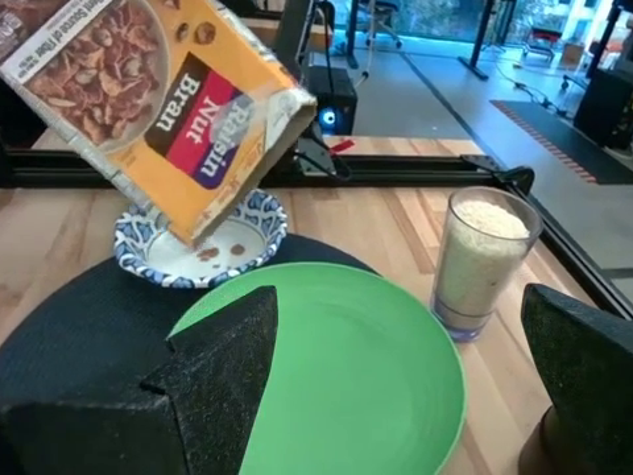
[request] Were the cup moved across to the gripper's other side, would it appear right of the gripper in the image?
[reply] No.
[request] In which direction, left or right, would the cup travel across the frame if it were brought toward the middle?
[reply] Left.
